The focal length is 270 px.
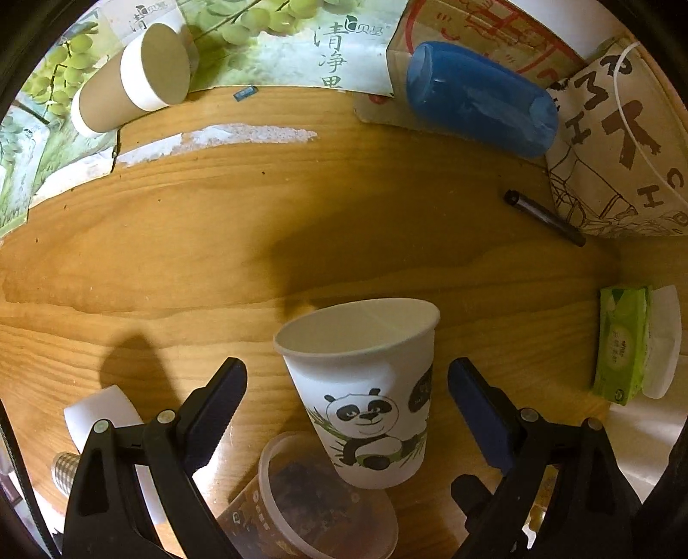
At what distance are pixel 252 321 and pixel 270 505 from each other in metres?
0.099

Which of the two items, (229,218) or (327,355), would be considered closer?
(327,355)

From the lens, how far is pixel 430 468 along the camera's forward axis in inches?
6.38

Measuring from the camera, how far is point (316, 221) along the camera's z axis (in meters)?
0.150

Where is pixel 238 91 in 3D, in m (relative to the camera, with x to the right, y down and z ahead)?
(-0.076, -0.140, 0.139)

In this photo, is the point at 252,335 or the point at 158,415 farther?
the point at 252,335

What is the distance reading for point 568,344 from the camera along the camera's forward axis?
185 mm

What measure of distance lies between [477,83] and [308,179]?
0.417 ft

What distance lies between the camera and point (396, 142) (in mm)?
157

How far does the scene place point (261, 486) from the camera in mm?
83

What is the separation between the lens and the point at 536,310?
17.6 centimetres

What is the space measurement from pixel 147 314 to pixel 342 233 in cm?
13.5

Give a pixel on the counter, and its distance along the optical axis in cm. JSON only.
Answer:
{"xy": [214, 240], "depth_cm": 14.1}

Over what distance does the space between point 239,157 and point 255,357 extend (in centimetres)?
12.3

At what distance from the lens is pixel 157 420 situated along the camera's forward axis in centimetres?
6.3

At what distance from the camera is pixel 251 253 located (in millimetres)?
144

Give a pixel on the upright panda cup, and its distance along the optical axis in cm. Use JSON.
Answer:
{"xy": [366, 387], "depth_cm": 8.5}

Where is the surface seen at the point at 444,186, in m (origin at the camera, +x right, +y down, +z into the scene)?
(0.068, -0.069, 0.162)
